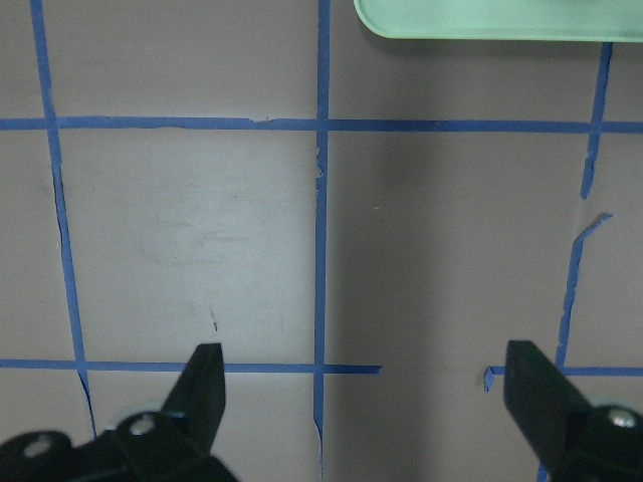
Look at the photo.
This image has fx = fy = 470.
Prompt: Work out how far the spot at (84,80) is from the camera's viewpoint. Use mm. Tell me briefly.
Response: The range from the camera to the spot at (84,80) is 402 mm.

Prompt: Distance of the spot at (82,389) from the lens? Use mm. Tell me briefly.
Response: The estimated depth of the spot at (82,389) from the camera is 478 mm.

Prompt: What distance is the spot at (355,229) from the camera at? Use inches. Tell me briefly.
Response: The spot at (355,229) sits 17.1 in from the camera.

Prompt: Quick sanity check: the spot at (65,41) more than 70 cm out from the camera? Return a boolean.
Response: False

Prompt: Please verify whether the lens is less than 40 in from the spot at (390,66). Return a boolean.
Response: True

